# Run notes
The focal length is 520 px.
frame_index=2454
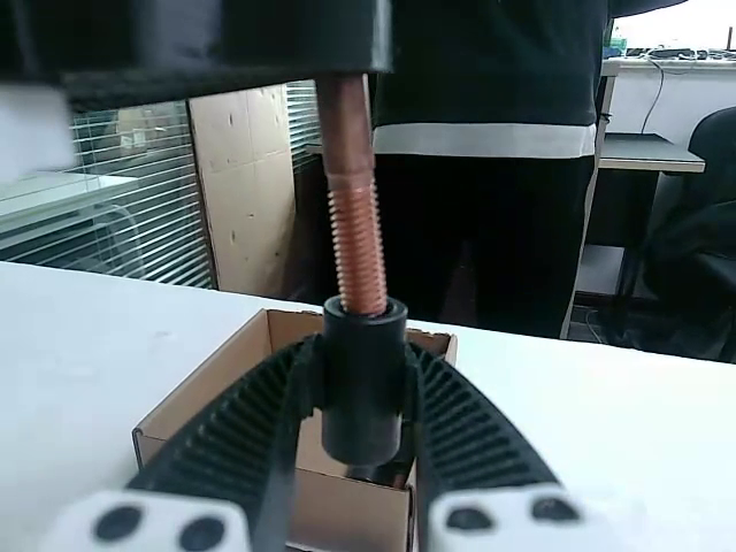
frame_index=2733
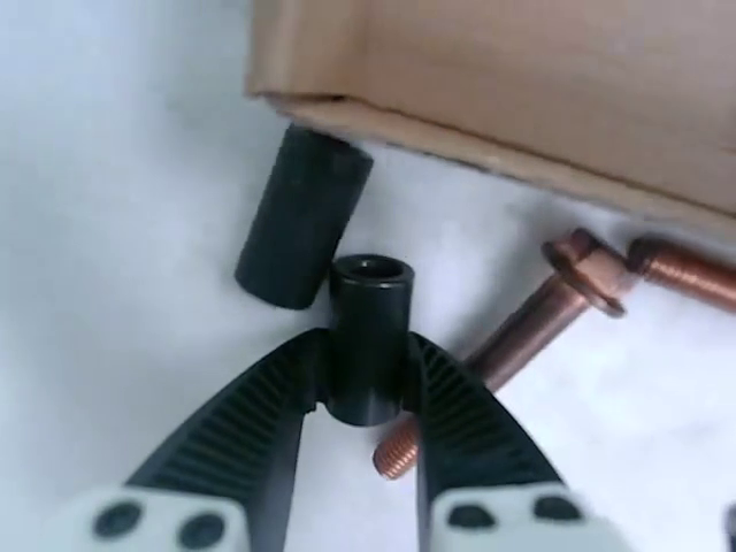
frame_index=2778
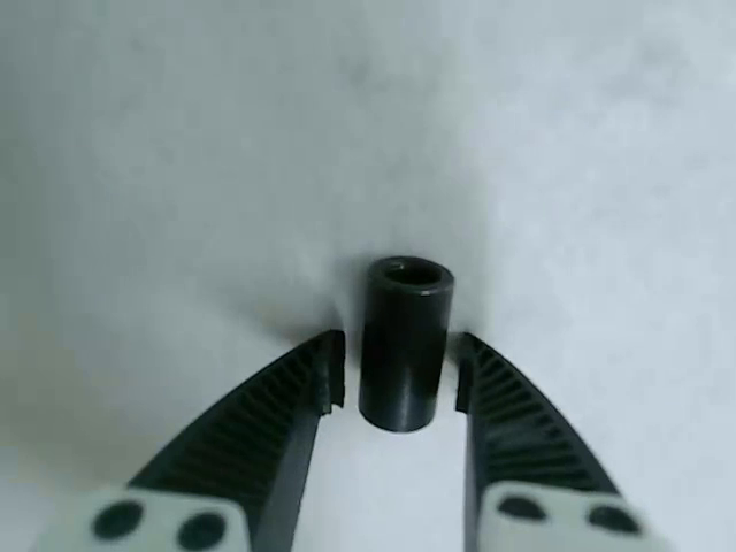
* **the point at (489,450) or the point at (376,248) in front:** the point at (489,450)
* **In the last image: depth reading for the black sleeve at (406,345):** 12 centimetres
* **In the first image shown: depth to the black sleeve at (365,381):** 12 centimetres
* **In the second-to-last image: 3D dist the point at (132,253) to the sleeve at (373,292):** 6 centimetres
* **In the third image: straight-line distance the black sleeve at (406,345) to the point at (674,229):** 7 centimetres
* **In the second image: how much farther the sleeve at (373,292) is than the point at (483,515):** 3 centimetres
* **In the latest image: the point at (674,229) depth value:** 13 centimetres
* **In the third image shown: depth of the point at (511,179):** 12 centimetres
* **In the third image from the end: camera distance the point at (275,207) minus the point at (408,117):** 56 centimetres
